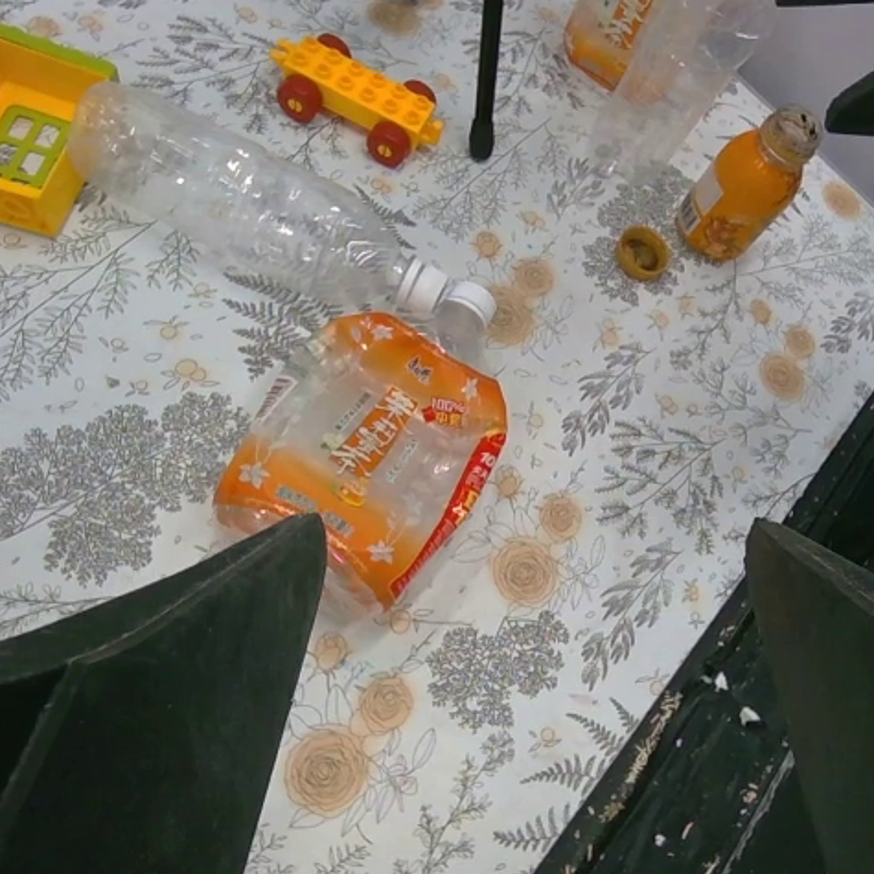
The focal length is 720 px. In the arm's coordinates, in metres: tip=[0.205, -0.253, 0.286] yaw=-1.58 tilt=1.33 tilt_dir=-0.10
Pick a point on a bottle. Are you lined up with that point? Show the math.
Bottle: pixel (747, 188)
Spot straight below the gripper: (367, 685)
Offset right in the image ≈ 0.214 m
Offset up in the image ≈ 0.330 m
Image right, in the arm's axes = (cos(yaw), sin(yaw)) = (cos(-1.58), sin(-1.58)) = (-0.009, -1.000)
Image up, in the arm's axes = (-sin(yaw), cos(yaw)) = (1.000, -0.009)
Move = offset right × image right + offset up × image up = 0.214 × (-0.009, -1.000) + 0.330 × (1.000, -0.009) = (0.328, -0.217) m
Goal = tip + move = (0.205, -0.253) + (0.328, -0.217) = (0.533, -0.470) m
Distance to move = √(0.328² + (-0.217)²) = 0.393 m
Lined up (within 0.02 m)? 0.393 ≥ 0.02, so no
